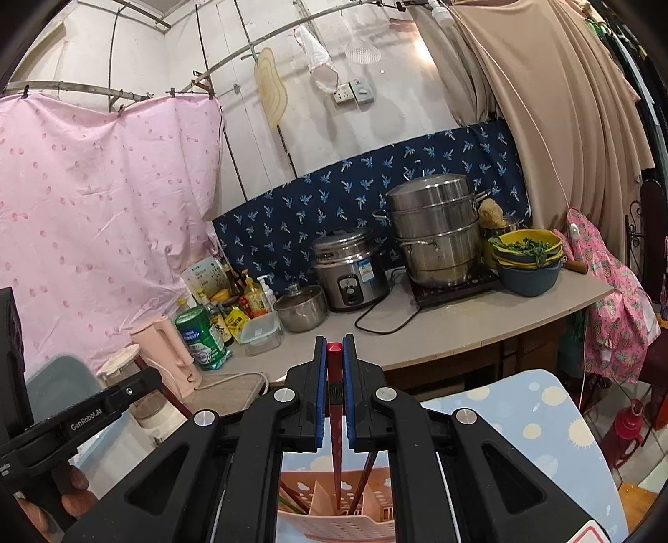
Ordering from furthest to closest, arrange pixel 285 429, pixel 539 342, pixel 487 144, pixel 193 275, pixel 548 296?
1. pixel 193 275
2. pixel 487 144
3. pixel 539 342
4. pixel 548 296
5. pixel 285 429

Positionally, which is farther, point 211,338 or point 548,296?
point 211,338

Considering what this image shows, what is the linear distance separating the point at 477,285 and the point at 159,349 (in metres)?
0.944

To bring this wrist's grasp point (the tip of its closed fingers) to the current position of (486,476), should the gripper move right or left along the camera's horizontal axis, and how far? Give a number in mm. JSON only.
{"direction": "right", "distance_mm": 33}

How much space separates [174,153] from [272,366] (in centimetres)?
95.4

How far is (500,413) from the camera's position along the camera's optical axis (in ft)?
1.166

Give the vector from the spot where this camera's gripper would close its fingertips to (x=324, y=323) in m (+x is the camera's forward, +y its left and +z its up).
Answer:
(0.780, 0.042, -0.114)

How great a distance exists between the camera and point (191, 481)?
3.8cm

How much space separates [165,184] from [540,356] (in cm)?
156.7

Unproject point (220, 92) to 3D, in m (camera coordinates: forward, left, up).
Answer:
(1.003, 0.612, 1.001)

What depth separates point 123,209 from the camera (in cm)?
66.3

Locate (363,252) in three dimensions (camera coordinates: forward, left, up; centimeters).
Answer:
(85.9, -9.1, 9.5)

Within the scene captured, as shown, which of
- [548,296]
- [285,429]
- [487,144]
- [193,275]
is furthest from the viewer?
[193,275]

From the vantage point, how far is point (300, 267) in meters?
1.223

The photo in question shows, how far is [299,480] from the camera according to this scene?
10.36 inches

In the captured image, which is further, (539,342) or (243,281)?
(243,281)

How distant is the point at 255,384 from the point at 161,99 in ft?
4.013

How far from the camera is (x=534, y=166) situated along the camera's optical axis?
72.4 cm

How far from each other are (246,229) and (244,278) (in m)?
0.262

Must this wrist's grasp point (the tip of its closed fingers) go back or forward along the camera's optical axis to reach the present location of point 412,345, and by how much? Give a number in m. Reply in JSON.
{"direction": "forward", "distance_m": 0.489}

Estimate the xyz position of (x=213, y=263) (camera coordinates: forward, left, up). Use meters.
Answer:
(1.172, 0.597, 0.082)

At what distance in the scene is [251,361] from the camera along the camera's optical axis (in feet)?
2.606

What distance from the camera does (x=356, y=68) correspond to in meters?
0.920

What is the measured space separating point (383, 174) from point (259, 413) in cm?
105.3

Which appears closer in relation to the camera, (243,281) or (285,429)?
(285,429)

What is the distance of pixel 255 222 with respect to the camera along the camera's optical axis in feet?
3.757

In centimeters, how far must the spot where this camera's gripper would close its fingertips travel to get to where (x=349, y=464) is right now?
39.0
